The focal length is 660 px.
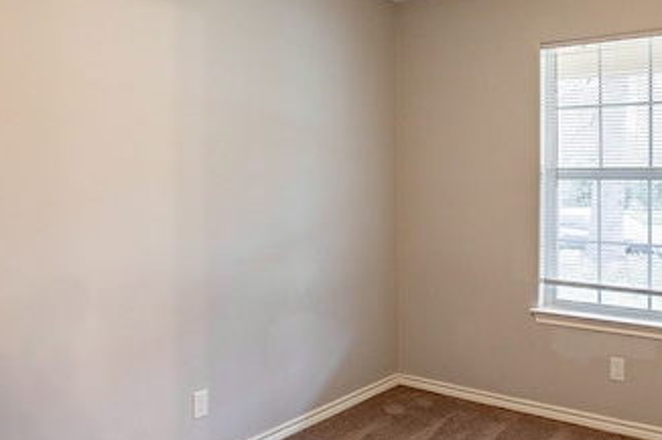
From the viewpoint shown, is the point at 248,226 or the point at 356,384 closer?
the point at 248,226

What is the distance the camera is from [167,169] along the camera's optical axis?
296 centimetres

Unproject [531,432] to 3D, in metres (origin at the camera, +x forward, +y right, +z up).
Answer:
(3.36, 1.03, -1.09)

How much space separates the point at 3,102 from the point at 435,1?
242cm

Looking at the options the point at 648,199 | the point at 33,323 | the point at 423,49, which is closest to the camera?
the point at 33,323

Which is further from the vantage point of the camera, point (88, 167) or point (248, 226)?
point (248, 226)

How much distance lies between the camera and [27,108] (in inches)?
99.2

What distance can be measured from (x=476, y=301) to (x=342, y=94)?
1435 mm

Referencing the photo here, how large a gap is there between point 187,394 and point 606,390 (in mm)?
2057

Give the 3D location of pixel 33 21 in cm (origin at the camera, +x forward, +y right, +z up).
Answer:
(252, -106, 73)

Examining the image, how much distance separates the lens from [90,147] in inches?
106

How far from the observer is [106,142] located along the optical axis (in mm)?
2750

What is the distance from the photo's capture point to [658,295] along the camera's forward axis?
10.3 feet

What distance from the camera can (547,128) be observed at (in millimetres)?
3488

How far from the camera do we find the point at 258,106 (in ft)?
10.9

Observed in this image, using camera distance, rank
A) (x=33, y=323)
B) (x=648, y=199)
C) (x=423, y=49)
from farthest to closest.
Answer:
(x=423, y=49), (x=648, y=199), (x=33, y=323)

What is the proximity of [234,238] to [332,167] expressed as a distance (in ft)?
2.52

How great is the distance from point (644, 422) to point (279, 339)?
74.5 inches

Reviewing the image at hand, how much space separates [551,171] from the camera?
138 inches

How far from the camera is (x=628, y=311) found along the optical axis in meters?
3.28

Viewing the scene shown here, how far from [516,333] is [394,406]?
32.1 inches

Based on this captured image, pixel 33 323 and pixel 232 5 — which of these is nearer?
pixel 33 323

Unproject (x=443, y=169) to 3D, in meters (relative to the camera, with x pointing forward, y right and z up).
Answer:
(3.92, 0.69, 0.31)
